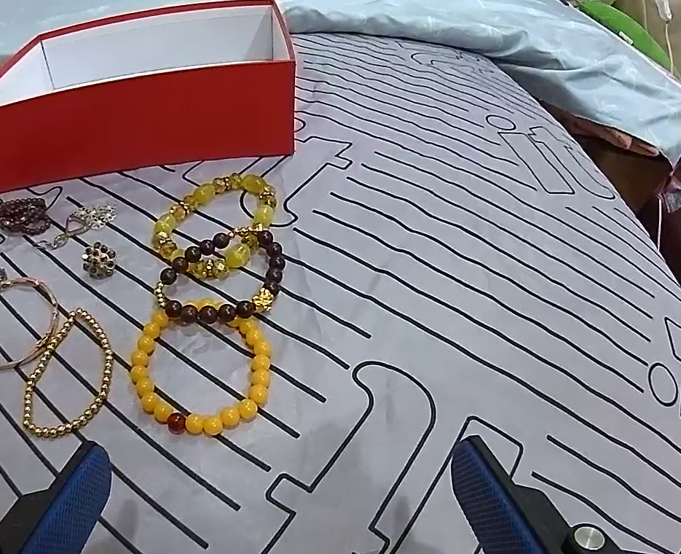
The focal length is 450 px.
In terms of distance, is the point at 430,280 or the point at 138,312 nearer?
the point at 138,312

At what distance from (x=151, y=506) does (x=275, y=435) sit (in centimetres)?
5.5

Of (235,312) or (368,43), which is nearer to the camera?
(235,312)

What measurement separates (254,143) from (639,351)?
0.259 m

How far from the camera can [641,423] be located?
18.1cm

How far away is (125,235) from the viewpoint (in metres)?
0.230

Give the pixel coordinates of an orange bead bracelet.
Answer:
(200, 367)

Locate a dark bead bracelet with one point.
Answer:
(222, 279)

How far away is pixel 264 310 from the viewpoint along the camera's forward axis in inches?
7.88

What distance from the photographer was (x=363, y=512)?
0.146 m

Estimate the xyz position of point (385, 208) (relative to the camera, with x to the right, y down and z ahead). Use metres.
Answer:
(0.026, -0.040, 0.259)

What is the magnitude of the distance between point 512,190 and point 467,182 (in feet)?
0.106

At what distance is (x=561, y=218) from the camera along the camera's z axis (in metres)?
0.273

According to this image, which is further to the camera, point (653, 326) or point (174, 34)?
point (174, 34)

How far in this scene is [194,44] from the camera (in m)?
0.372

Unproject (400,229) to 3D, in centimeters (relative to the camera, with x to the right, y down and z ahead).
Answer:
(3.4, -2.7, 24.8)

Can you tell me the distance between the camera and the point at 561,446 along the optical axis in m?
0.170

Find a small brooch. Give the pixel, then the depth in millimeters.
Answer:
(100, 259), 204 millimeters

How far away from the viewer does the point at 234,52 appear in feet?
1.272

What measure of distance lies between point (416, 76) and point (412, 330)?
0.292 meters

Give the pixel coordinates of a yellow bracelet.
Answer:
[215, 224]
